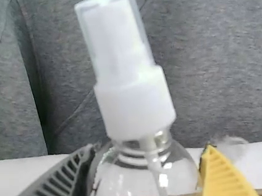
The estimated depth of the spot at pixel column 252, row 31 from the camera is 27.9 centimeters.
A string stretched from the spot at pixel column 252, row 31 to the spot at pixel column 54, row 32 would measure 19.9 centimeters.
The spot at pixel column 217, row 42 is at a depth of 28.2 centimeters.
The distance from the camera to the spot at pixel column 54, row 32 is 28.4 centimeters.
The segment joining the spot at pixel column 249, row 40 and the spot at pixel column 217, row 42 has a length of 3.1 centimeters.
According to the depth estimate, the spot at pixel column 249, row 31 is 27.9 centimeters from the camera.
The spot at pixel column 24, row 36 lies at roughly 29.0 centimeters from the camera.
